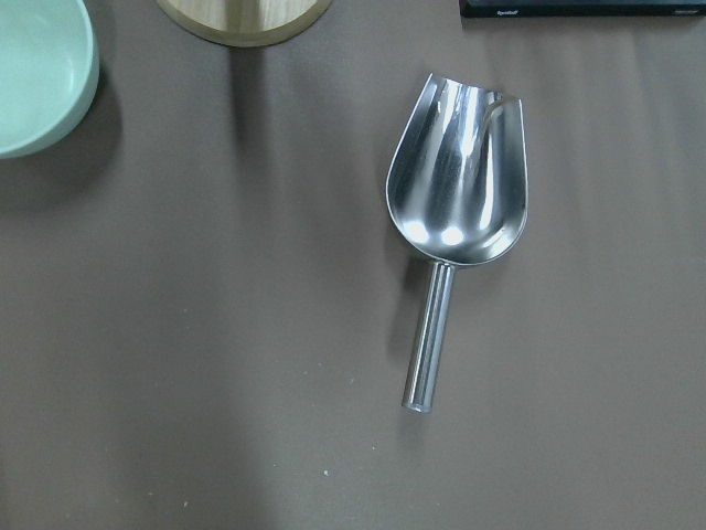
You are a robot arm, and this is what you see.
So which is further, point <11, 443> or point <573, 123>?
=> Point <573, 123> is the farther one.
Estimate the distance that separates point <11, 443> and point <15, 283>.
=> ~10.7 centimeters
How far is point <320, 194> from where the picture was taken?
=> It's about 36.9 centimeters away.
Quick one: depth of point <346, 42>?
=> I'd say 37.9 centimeters.
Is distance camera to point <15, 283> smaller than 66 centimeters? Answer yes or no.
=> yes
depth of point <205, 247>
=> It's about 35.9 centimeters away.
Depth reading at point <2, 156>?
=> It's roughly 30.4 centimeters from the lens.
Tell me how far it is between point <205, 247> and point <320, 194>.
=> About 8.9 centimeters apart.
